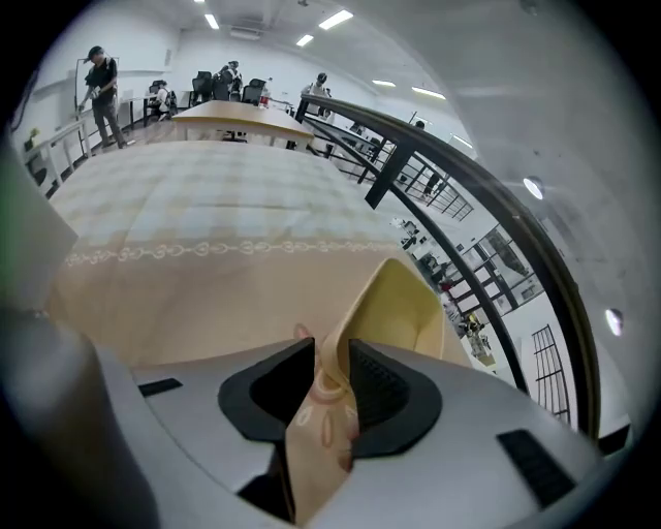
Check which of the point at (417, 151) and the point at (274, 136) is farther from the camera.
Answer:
The point at (274, 136) is the more distant one.
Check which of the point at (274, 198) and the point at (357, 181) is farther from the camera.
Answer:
The point at (357, 181) is the more distant one.
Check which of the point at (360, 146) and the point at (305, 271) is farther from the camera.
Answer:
The point at (360, 146) is the more distant one.
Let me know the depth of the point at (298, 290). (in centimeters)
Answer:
It's 17.2 cm away.
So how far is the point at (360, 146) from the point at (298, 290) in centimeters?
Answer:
~260.2 cm
